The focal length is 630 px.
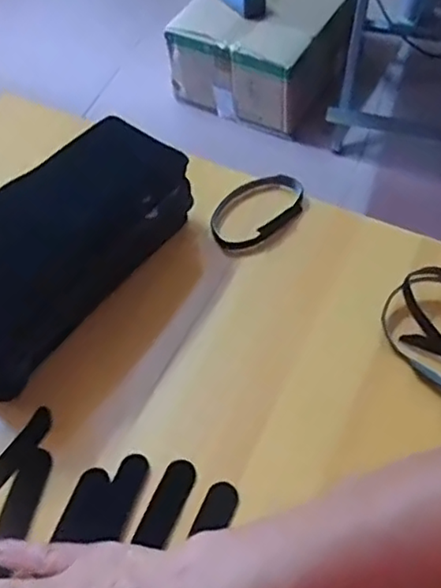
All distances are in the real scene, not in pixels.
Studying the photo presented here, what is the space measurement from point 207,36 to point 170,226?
0.898 meters

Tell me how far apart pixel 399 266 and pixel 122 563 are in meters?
0.294

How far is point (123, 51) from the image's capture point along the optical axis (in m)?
1.780

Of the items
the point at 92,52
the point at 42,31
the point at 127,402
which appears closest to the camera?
the point at 127,402

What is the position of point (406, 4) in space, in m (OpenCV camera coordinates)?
(0.420, -0.653, 1.381)

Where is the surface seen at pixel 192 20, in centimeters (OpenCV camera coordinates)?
(-5.8, -57.3, 129.8)

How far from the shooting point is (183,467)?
398mm

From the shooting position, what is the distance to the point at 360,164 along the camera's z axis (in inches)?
48.56

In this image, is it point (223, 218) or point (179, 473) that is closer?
point (179, 473)

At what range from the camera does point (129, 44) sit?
178.2cm

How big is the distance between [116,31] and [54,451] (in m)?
1.727

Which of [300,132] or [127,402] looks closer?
[127,402]

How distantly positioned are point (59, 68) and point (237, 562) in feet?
6.389

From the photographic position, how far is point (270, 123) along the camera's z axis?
127.0 cm

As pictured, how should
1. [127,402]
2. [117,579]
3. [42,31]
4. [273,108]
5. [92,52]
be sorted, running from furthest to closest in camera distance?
[42,31], [92,52], [273,108], [127,402], [117,579]

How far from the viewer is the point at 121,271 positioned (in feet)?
1.572

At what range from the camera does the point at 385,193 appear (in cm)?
126.6

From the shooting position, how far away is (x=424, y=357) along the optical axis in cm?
42.8

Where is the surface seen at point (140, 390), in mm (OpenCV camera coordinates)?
(-57, 68, 450)

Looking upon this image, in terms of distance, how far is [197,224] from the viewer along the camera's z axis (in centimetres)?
50.1

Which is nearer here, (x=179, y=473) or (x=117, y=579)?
(x=117, y=579)

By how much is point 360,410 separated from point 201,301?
14.5cm

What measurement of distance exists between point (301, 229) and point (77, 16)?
1.844 metres
